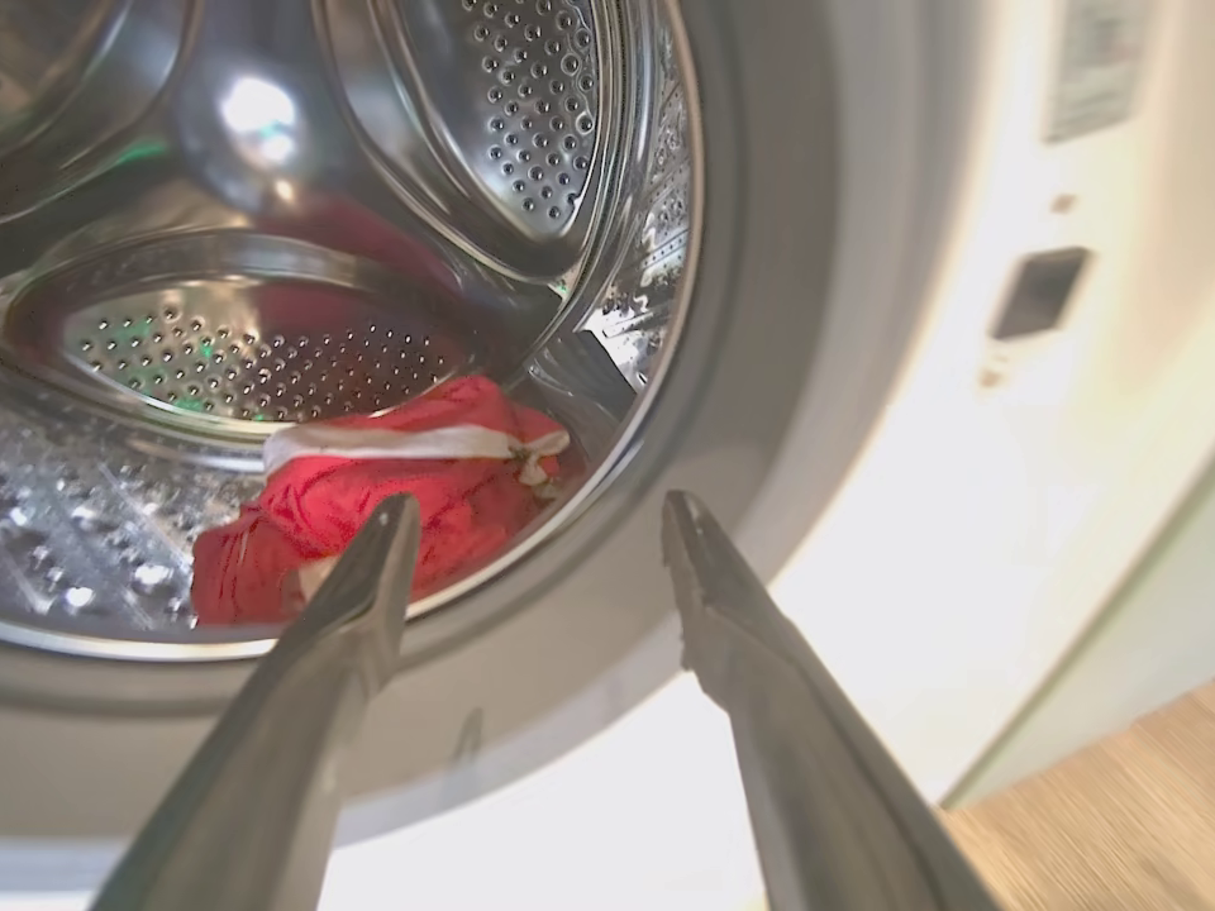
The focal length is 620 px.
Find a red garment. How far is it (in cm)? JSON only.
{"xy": [463, 447], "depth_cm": 38.4}
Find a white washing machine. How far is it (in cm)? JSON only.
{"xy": [1032, 198], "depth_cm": 14.2}
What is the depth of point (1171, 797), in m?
0.499
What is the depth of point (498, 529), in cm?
33.8
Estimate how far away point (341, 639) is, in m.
0.078
